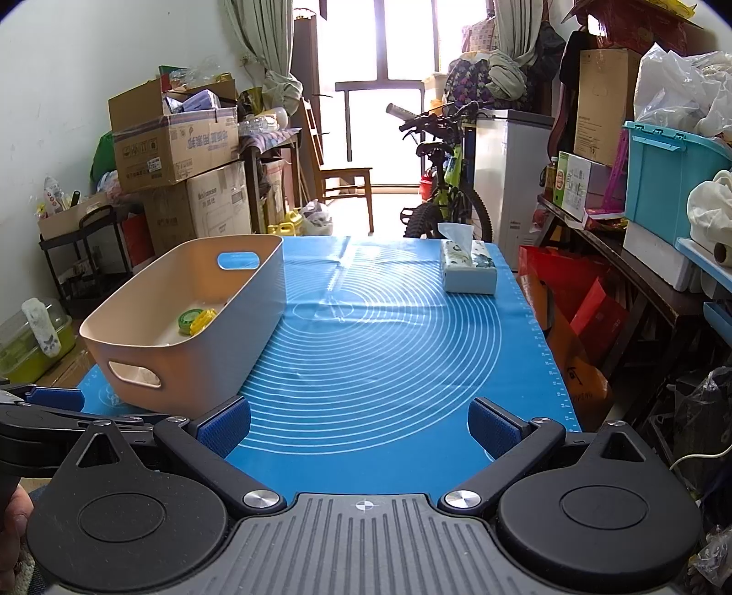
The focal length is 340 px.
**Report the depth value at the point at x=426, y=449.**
31.4 cm.

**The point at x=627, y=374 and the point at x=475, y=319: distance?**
58.9 cm.

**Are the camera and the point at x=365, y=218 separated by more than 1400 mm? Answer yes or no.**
Yes.

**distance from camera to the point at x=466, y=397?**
36.9 cm.

